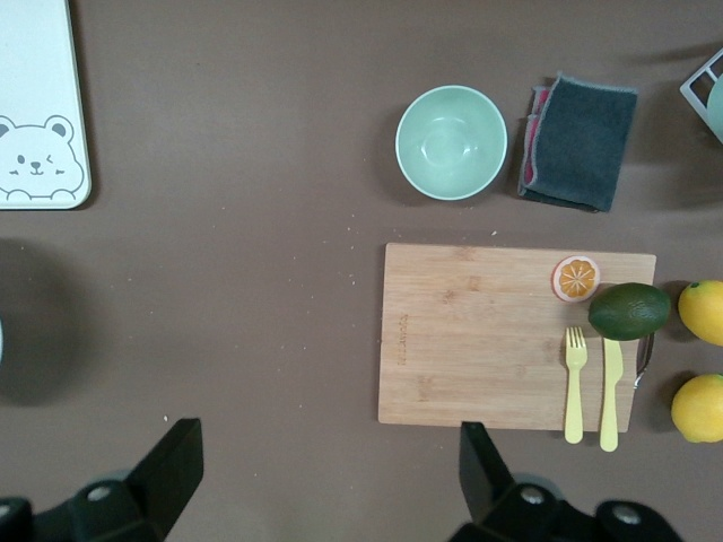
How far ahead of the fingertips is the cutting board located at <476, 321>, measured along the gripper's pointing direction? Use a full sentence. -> Measured along the approach axis, the fingertips are short of the cutting board located at <476, 321> by 373 mm.
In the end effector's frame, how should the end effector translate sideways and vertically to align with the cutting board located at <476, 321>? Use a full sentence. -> To center the cutting board located at <476, 321> on the tool axis, the gripper moves 153 mm to the right and 44 mm down.
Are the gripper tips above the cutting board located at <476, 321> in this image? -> No.
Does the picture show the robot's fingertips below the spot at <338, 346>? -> Yes.
